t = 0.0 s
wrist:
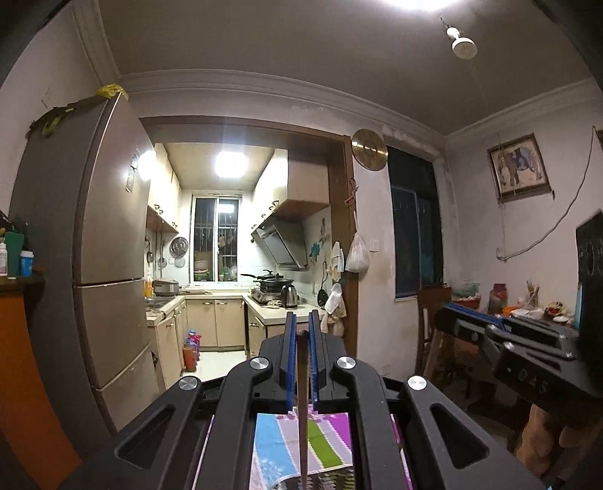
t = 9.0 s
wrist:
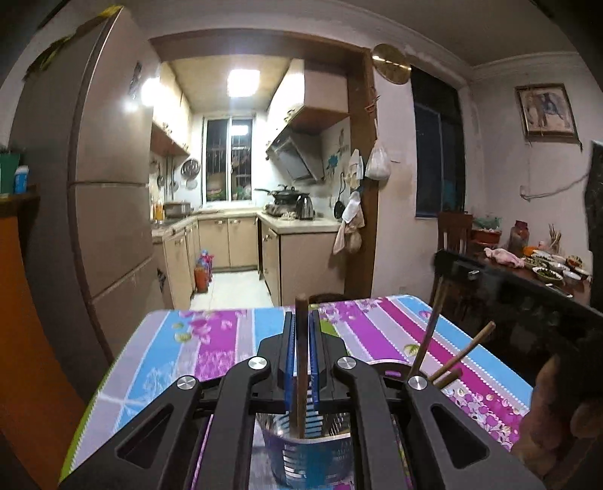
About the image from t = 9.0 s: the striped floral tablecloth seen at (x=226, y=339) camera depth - 45cm
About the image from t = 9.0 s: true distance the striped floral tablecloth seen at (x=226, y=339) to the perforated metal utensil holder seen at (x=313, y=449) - 36cm
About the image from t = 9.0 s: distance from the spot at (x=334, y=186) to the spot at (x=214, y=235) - 165cm
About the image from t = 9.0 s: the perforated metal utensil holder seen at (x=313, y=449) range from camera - 13cm
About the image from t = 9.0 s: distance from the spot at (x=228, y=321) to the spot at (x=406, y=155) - 151cm
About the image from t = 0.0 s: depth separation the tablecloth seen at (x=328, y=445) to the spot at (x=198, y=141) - 102cm
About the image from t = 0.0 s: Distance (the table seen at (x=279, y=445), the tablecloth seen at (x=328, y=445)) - 12cm
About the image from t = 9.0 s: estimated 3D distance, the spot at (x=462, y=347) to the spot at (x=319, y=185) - 212cm
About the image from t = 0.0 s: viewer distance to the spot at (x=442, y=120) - 171cm
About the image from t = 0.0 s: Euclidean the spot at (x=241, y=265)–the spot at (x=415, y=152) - 281cm
